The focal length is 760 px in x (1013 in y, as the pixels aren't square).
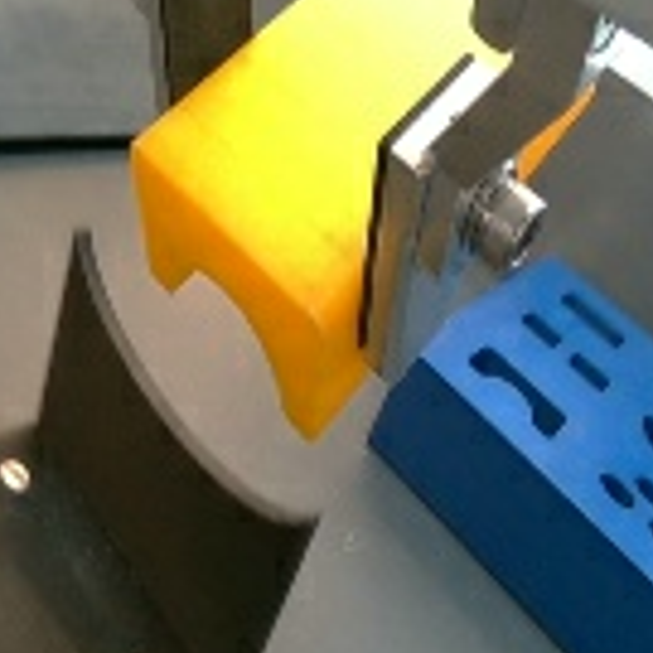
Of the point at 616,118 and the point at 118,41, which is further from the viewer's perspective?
the point at 616,118

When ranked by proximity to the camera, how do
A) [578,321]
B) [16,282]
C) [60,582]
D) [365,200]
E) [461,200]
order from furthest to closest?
[578,321], [16,282], [60,582], [365,200], [461,200]

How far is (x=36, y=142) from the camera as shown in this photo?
0.456 meters

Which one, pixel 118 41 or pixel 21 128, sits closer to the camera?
pixel 21 128

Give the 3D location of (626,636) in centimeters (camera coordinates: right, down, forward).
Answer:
(13.3, 10.4, 34.3)

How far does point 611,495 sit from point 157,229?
0.995ft

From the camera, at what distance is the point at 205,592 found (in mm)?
248

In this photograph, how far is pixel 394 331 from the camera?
0.126m

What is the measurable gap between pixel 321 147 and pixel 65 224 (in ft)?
1.002

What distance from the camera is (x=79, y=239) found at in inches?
10.50

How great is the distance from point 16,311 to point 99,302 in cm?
10.4

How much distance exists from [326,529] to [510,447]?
91 mm

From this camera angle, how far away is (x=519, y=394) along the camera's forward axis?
1.296 ft

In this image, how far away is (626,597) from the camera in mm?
340

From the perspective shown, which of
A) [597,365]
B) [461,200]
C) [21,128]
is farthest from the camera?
[597,365]

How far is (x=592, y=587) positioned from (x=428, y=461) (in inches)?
3.41

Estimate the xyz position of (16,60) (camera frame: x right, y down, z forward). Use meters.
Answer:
(-0.184, -0.119, 0.438)

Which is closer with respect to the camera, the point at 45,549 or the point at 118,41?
the point at 45,549

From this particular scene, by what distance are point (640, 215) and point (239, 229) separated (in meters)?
0.514

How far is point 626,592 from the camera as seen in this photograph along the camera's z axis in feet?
1.115

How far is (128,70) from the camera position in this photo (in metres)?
0.505

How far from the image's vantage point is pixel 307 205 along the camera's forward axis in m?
0.135

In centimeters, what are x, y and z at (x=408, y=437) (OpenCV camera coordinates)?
(4.1, 4.3, 38.8)
